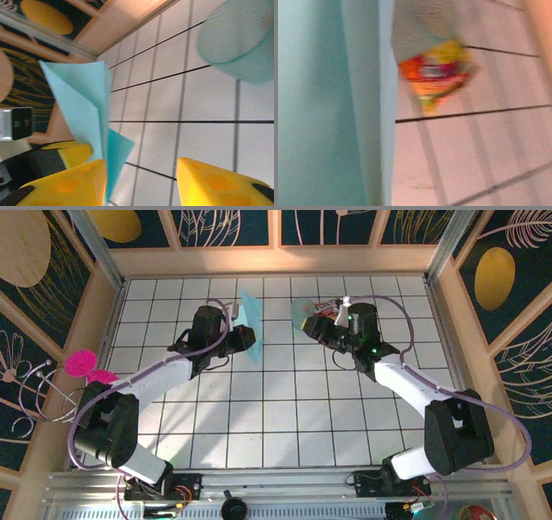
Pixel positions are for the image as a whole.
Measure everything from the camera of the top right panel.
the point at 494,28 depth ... 57.9 centimeters
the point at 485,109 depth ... 47.2 centimeters
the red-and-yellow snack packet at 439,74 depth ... 36.9 centimeters
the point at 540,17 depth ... 74.4 centimeters
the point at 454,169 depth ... 37.6 centimeters
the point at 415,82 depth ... 35.3 centimeters
